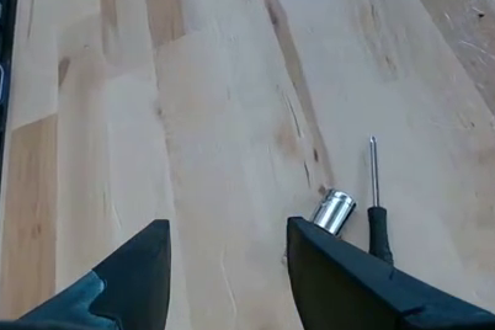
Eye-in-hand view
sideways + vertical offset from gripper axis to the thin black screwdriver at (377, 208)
Right 8.2 centimetres, down 3.3 centimetres.
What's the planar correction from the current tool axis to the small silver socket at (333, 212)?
Right 6.1 centimetres, down 3.7 centimetres.
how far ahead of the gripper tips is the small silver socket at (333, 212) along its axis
Roughly 8.8 centimetres.
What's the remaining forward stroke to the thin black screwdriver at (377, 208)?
Roughly 8.4 centimetres.
